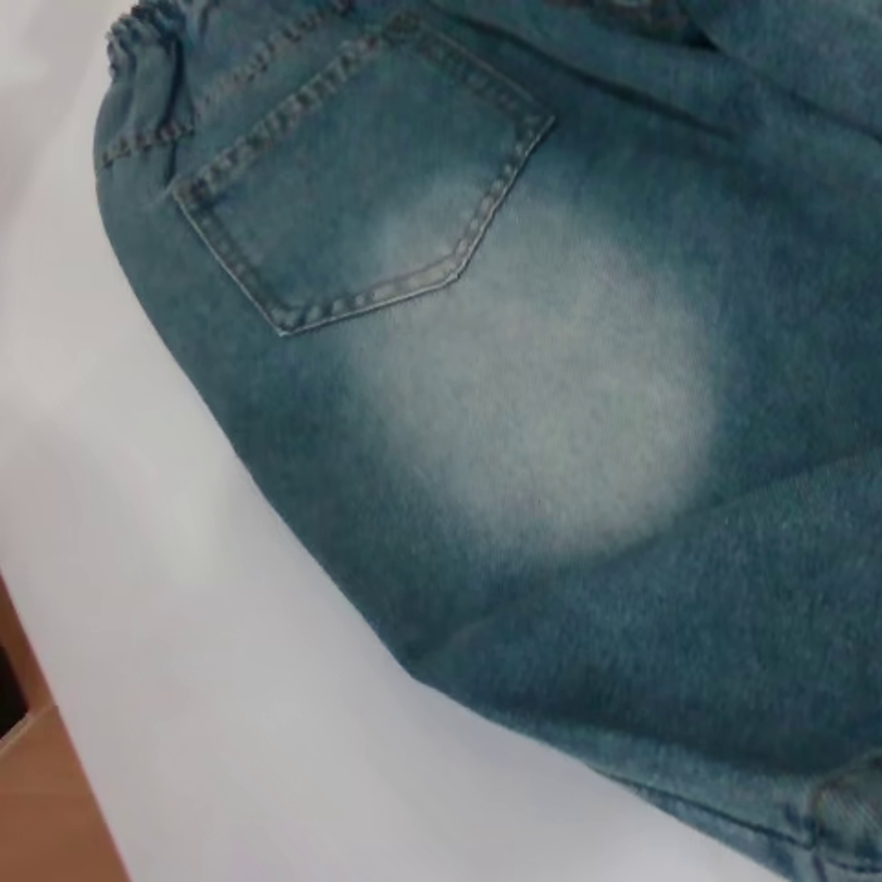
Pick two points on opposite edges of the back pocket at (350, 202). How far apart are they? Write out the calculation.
Physical size ≈ 12.1 cm
Opposite edges: (244, 289), (505, 77)
Apparent size = √((505 − 244)² + (289 − 77)²) = 336 px
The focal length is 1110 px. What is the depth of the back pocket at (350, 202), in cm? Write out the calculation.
Distance = focal length × physical size ÷ apparent size = 1110 × 12.1 ÷ 336 = 40.0 cm
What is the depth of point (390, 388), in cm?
35.9
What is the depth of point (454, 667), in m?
0.28
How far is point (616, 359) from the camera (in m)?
0.33
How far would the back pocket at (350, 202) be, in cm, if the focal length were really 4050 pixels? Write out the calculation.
Distance = focal length × physical size ÷ apparent size = 4050 × 12.1 ÷ 336 = 145.8 cm
